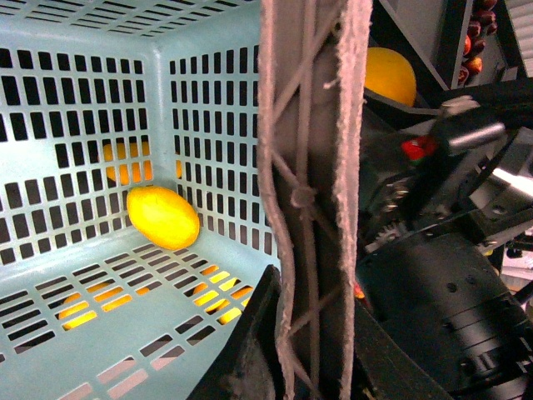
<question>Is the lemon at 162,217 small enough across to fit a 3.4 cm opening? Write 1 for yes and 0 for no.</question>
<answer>0</answer>
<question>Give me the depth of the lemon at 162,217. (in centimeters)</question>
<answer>About 31.6 cm</answer>
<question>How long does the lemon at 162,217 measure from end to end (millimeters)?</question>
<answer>About 79 mm</answer>
